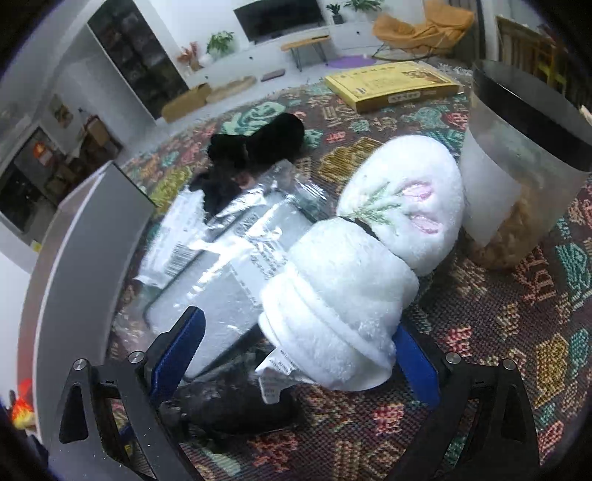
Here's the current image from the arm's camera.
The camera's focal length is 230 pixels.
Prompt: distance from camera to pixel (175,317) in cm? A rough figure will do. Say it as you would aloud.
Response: fifteen centimetres

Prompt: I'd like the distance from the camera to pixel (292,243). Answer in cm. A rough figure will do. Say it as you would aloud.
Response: sixteen centimetres

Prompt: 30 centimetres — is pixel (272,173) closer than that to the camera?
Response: yes

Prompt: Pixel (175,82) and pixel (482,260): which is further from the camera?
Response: pixel (175,82)

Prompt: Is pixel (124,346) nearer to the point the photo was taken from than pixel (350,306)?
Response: no

